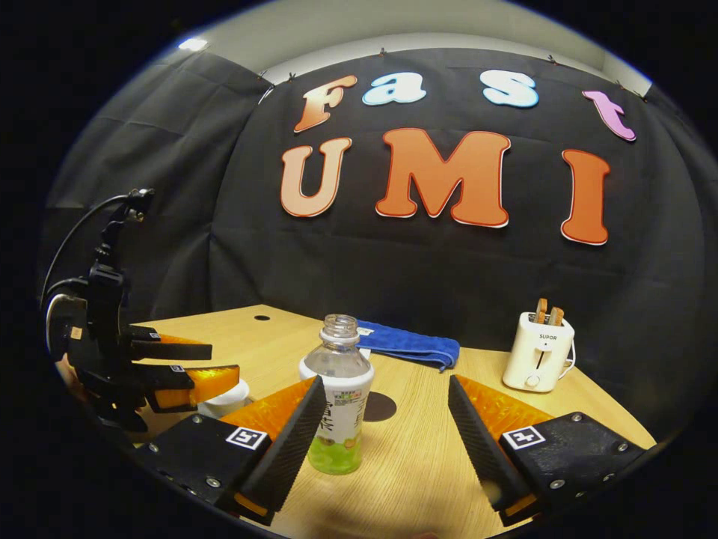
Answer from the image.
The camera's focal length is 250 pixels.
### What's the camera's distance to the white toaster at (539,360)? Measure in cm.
30.8 centimeters

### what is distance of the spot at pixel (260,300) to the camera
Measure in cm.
83.9 centimeters

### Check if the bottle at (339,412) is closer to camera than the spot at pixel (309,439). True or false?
false

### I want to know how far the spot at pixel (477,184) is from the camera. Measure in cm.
49.6 centimeters

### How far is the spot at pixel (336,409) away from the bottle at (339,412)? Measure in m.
0.004 meters

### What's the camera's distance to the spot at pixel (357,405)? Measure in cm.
16.1 centimeters

